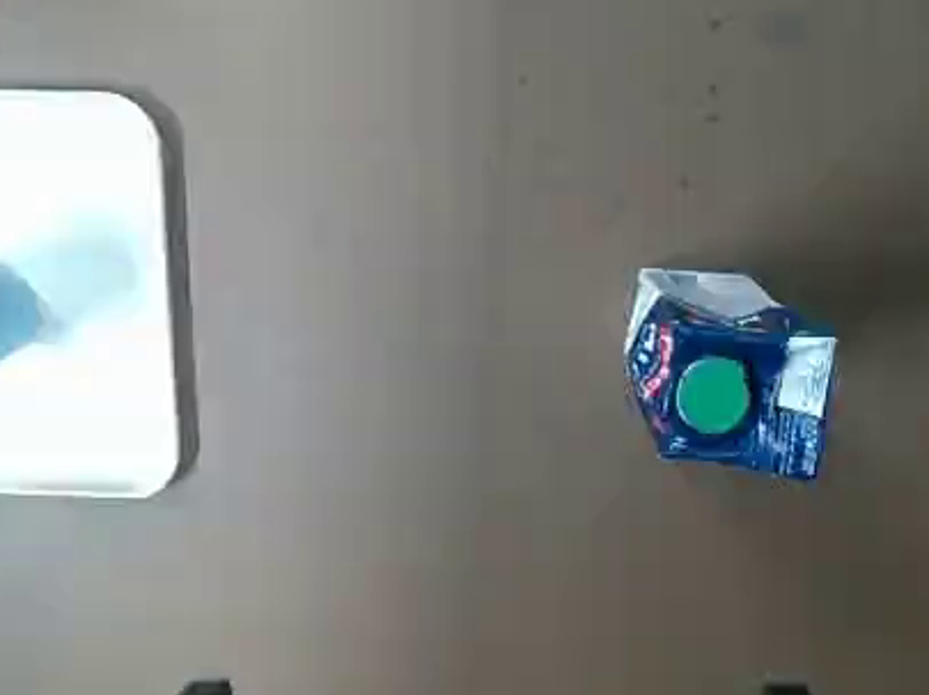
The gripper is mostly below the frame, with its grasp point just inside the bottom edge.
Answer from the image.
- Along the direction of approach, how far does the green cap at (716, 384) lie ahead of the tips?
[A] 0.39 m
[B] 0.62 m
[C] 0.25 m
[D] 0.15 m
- C
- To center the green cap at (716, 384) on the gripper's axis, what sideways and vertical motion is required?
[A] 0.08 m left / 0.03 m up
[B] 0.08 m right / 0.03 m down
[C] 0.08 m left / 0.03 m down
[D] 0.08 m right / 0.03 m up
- D
